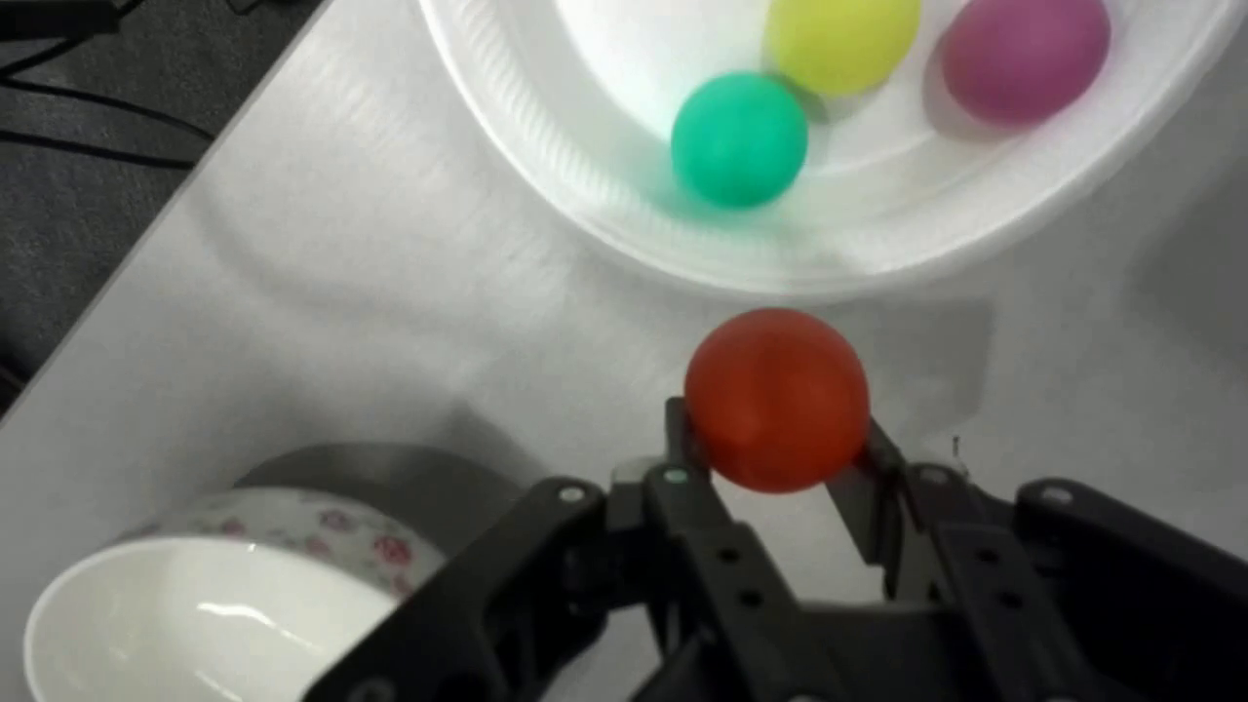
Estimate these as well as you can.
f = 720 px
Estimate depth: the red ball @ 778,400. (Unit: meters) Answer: 0.144 m
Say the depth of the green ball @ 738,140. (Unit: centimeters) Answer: 19.5 cm
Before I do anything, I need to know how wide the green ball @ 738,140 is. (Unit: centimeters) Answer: 3.9 cm
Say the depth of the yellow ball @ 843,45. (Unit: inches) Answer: 7.4 in
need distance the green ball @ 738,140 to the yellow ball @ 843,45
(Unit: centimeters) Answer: 3.6 cm
